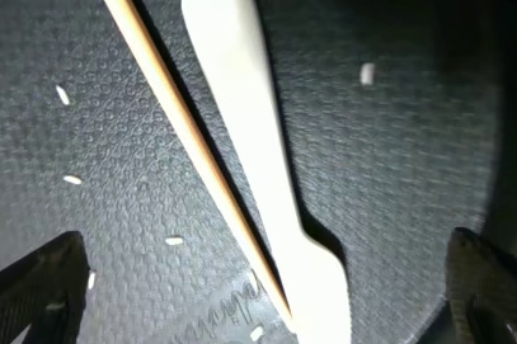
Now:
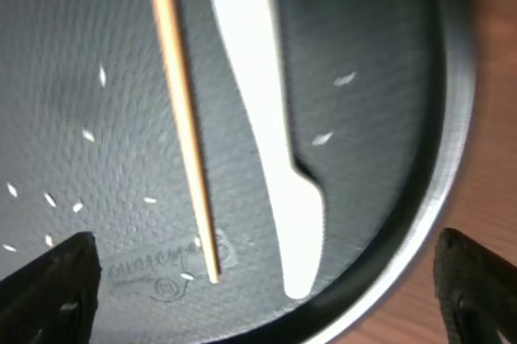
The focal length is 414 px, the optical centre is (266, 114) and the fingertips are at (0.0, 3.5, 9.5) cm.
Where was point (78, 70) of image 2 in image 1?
[33, 100]
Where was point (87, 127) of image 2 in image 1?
[66, 167]
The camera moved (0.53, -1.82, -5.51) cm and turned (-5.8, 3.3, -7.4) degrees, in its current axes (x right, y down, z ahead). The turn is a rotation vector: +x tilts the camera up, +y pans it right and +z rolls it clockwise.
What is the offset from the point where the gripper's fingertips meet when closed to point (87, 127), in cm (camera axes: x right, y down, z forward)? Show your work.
In image 1: (66, 167)
Lens distortion: small
With the camera's turn undone = (66, 167) rotated by (5.8, -3.3, 7.4) degrees = (34, 98)
Parallax in x = 34 − 87 = -53 px
Pixels from centre = 34 − 266 = -232 px
Depth = (focal length × move right − pixels from centre × move ahead) ÷ parallax = (414 × 0.53 − (-232) × (-5.51)) ÷ (-53) = (219.42 − 1278.32) ÷ (-53) = -1058.9 ÷ (-53) = 20.0 cm
Right of the camera = (x − centre x) × depth ÷ focal length = (87 − 266) × 20.0 ÷ 414 = -8.6 cm
Down from the camera = (y − centre y) × depth ÷ focal length = (127 − 114) × 20.0 ÷ 414 = 0.6 cm
From the fingertips = (right, down, depth) − fingertips = (-8.6, 0.6, 20.0) − (0.0, 3.5, 9.5) = (-8.6, -2.9, 10.5) cm
Between the fingers? no
